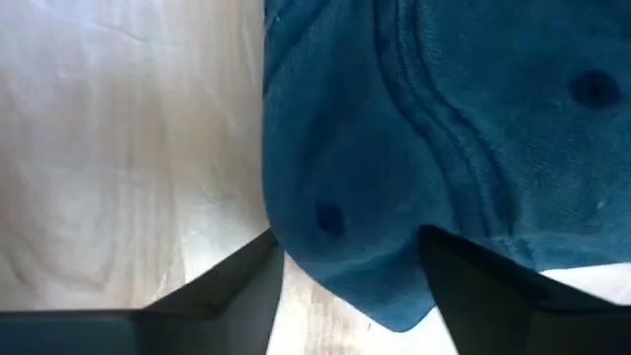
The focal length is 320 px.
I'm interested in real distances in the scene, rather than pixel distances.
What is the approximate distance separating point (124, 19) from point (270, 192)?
0.06 m

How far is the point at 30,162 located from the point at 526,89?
0.13 metres

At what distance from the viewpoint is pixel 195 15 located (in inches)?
2.86

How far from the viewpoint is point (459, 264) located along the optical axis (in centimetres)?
7.8

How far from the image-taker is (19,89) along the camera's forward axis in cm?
7.3

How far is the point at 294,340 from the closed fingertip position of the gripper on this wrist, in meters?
0.07

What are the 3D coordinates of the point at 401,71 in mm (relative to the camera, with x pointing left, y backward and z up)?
(-22, -84, 29)

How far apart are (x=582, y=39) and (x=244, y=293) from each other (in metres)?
0.10

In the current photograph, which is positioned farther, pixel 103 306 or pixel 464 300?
pixel 103 306

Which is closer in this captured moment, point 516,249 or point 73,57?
point 73,57

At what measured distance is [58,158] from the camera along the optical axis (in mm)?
83

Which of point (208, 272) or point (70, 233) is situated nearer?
point (208, 272)

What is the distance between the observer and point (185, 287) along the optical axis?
0.217 ft

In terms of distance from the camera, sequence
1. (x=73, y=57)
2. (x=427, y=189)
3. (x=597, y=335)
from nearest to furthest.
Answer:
(x=597, y=335) < (x=73, y=57) < (x=427, y=189)

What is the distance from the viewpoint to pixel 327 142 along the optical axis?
0.09 m

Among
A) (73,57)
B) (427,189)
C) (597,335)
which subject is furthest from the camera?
(427,189)

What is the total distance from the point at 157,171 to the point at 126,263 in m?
0.04

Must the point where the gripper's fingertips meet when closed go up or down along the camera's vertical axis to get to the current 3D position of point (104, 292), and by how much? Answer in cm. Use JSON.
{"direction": "down", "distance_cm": 2.0}

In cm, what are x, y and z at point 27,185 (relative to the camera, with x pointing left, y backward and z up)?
(7.8, -8.5, -0.1)

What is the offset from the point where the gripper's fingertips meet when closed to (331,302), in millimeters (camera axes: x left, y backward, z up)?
(4, -32, -35)

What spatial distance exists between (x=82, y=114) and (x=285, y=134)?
0.05m

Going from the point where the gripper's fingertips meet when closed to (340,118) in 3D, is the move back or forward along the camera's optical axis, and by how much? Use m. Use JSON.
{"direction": "back", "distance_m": 0.022}

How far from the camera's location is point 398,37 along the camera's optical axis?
8.0cm

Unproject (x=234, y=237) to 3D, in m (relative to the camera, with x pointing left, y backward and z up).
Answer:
(0.029, -0.110, -0.019)

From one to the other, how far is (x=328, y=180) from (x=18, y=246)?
9.4cm

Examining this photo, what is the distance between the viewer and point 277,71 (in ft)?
0.27

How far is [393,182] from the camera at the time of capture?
93mm
